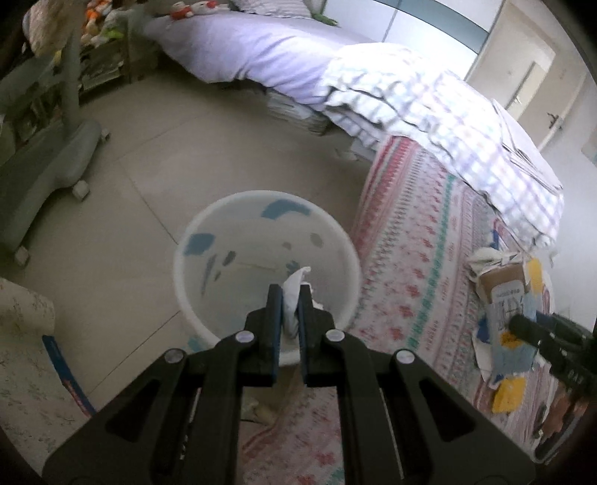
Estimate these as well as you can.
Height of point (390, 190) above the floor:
31.3 cm
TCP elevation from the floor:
37.7 cm
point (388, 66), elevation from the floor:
43.7 cm
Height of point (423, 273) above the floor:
31.3 cm
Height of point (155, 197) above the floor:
0.0 cm
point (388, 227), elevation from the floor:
31.3 cm
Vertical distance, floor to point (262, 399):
1.6 cm
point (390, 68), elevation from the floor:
43.6 cm
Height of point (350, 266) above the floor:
30.9 cm
